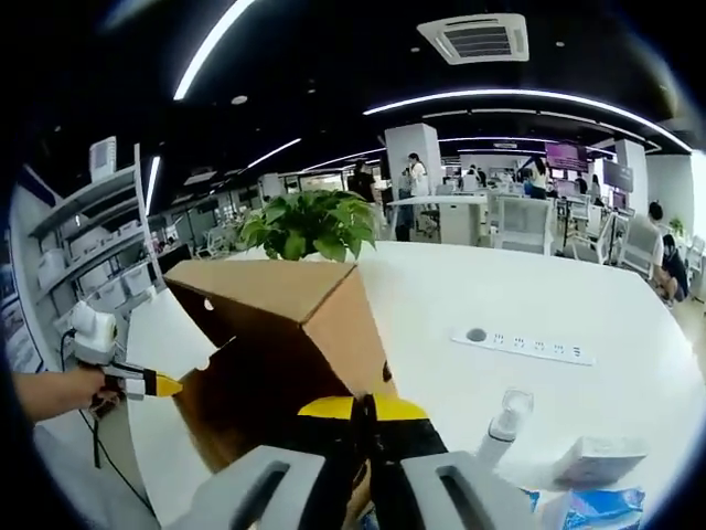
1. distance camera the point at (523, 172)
Around 4484 mm.
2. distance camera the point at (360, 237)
Around 596 mm.
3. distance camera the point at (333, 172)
Around 5720 mm.
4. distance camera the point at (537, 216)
Around 1391 mm.
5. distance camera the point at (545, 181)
Around 3559 mm.
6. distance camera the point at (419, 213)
Around 4226 mm.
